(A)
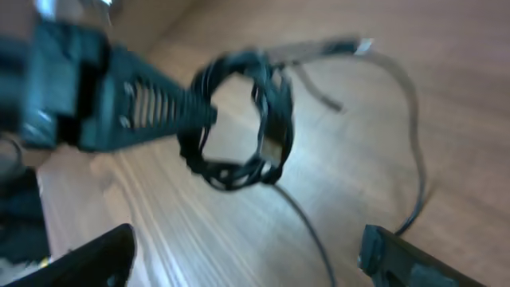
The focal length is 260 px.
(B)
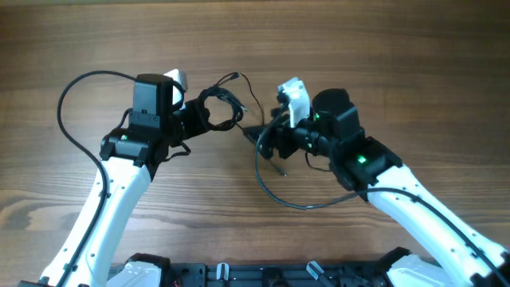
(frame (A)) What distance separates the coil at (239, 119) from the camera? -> approx. 438 mm
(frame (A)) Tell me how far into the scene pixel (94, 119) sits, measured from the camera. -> approx. 148 mm
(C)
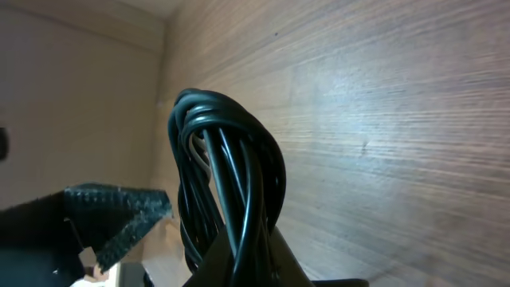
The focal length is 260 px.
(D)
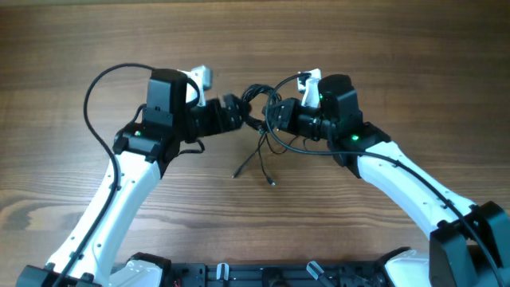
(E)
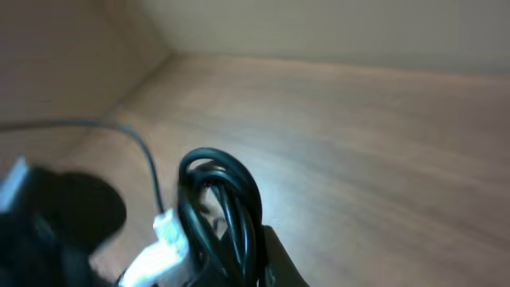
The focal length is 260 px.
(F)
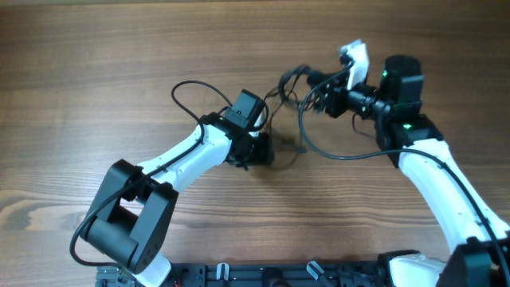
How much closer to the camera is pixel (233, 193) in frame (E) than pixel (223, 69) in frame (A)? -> 98 mm
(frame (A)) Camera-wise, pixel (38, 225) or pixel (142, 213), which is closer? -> pixel (142, 213)
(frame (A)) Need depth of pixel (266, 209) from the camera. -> approx. 331 mm
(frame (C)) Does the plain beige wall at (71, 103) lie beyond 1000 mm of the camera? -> no
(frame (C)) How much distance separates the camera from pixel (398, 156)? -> approx. 207 mm
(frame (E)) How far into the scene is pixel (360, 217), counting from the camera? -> approx. 305 mm
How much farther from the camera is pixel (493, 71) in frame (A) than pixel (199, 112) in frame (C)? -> 195 mm
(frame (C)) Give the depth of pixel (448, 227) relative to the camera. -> approx. 176 mm
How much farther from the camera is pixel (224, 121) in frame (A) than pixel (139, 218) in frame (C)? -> 274 mm
